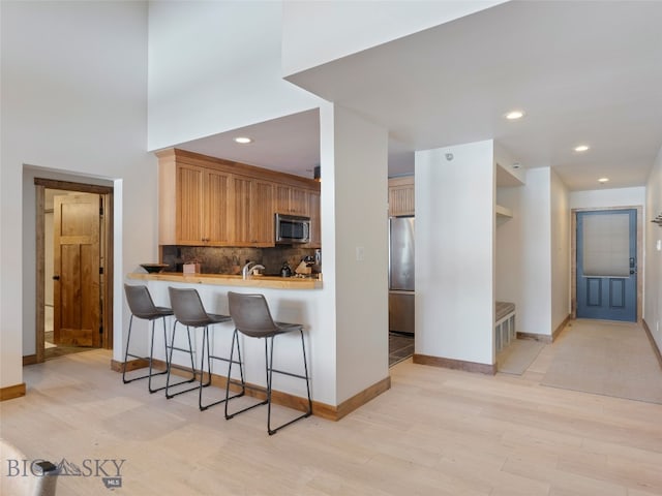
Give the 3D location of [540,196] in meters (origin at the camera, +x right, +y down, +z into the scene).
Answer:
(2.92, -0.71, 5.70)

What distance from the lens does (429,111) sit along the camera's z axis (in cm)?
318

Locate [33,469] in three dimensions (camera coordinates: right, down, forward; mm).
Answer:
(-586, 437, 805)

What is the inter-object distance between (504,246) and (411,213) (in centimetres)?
146

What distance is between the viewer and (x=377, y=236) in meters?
3.57

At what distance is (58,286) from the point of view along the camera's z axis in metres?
5.59

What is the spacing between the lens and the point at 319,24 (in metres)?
2.38

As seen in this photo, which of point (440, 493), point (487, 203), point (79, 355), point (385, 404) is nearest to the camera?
point (440, 493)

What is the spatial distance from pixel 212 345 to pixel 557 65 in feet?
11.4

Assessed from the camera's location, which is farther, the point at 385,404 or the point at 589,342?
the point at 589,342

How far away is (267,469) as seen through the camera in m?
2.37

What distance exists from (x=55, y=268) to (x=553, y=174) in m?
7.11

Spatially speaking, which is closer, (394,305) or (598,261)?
(394,305)

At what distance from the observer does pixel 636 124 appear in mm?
3568

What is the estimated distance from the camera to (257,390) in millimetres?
3480

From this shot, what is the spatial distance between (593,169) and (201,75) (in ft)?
17.0

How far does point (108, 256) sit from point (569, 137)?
5468 mm

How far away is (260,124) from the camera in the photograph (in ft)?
11.6

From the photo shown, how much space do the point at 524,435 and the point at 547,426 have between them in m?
0.28

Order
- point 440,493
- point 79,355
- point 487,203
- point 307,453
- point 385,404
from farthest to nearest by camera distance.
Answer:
point 79,355 → point 487,203 → point 385,404 → point 307,453 → point 440,493

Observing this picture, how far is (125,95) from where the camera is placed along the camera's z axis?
4395 millimetres

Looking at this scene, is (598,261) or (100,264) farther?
(598,261)

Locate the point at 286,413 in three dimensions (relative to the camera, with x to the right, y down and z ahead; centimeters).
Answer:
(-35, 129, 318)
